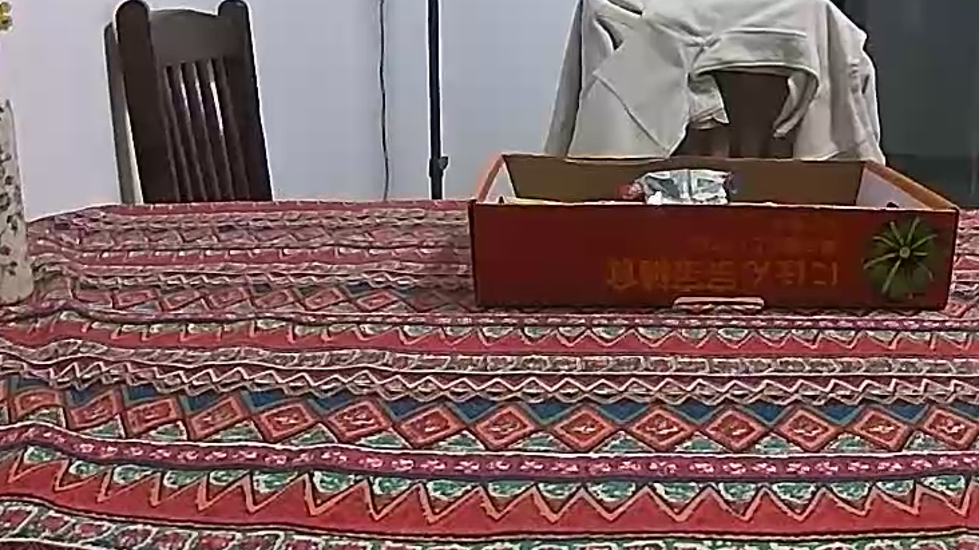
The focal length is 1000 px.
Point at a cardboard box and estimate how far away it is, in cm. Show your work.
Position in the image: (819, 236)
Edge pixels: (471, 229), (955, 237)
Size in the image = √((955 − 471)² + (237 − 229)²) = 484 px
Real size ≈ 32.2 cm
Distance from the camera = focal length × real size ÷ size in the image = 1000 × 32.2 ÷ 484 = 66.5 cm
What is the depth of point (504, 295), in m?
0.655
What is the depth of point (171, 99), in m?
1.197
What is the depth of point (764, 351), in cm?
57.1
